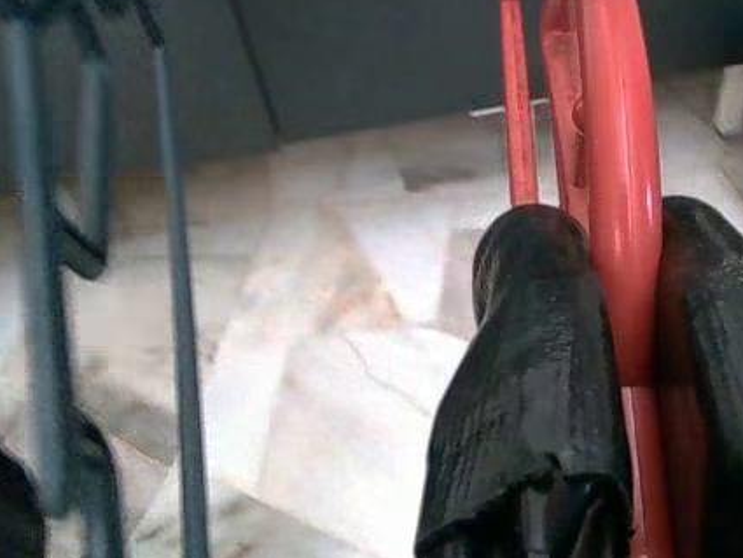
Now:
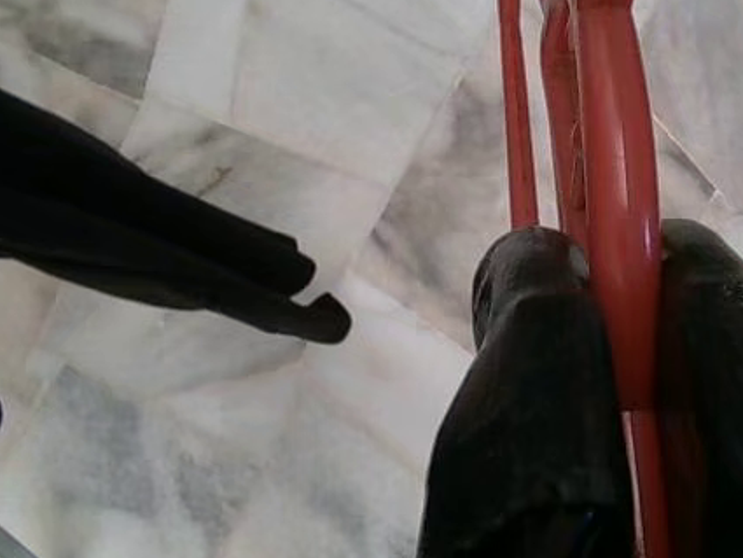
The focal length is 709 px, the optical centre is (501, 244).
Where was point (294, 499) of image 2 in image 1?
out of view
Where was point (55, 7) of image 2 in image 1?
[102, 371]
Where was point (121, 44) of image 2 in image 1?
[158, 409]
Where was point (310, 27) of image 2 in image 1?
[341, 399]
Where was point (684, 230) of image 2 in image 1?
on the gripper
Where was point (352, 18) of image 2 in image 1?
[380, 393]
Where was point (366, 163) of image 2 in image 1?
[389, 540]
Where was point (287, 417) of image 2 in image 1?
out of view
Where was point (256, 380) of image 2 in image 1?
out of view
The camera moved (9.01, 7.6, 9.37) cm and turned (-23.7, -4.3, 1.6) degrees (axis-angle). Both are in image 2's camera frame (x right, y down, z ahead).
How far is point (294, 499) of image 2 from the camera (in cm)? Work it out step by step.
Match in image 1: out of view, so can't triangulate
Depth ≈ 66.8 cm
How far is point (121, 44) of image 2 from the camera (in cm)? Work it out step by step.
Match in image 1: (158, 409)
Lens distortion: small
With the camera's turn undone = (158, 409) rotated by (23.7, 4.3, -1.6) degrees = (226, 119)
Shift in x = 226 - 121 = 105 px
Pixels from centre = 226 - 501 = -275 px
Depth = (focal length × move right - pixels from centre × move ahead) / shift = (709 × 9.01 - (-275) × 9.37) / 105 = (6388.09 - (-2576.75)) / 105 = 8964.84 / 105 = 85.4 cm
